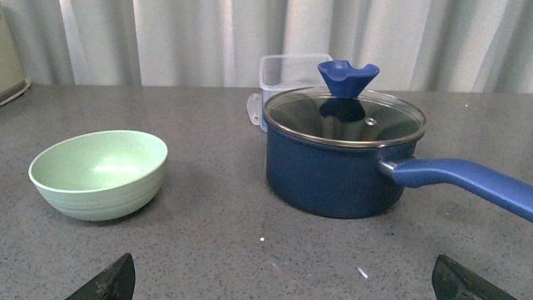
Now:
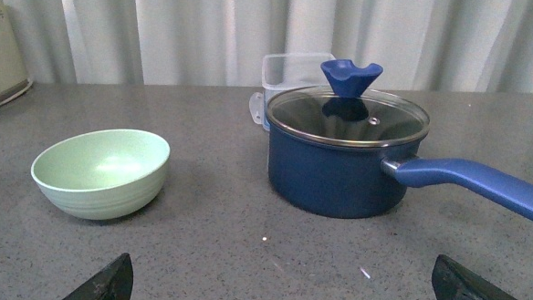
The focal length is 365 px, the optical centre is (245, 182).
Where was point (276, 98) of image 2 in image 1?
[273, 98]
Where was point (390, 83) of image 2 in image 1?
[387, 83]
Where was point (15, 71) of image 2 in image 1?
[13, 72]
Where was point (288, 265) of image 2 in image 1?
[286, 266]
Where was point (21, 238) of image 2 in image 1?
[19, 239]
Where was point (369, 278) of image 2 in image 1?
[366, 278]
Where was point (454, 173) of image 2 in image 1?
[450, 173]
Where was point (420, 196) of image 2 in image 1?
[417, 196]
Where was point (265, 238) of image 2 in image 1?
[262, 238]
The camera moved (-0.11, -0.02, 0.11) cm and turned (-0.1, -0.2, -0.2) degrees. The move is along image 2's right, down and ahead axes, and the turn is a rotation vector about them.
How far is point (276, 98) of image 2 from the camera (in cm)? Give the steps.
Match in image 1: (273, 98)
Lens distortion: small
With the camera's turn undone = (273, 98) rotated by (0.1, 0.2, 0.2) degrees = (275, 97)
Disparity in x = 275 - 276 = -1 px, too small to triangulate
Depth ~ 43.0 cm
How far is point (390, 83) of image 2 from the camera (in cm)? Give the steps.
Match in image 1: (387, 83)
Lens distortion: small
With the camera's turn undone = (387, 83) rotated by (0.1, 0.2, 0.2) degrees = (389, 83)
Disparity in x = 389 - 390 = -1 px, too small to triangulate
Depth ~ 76.7 cm
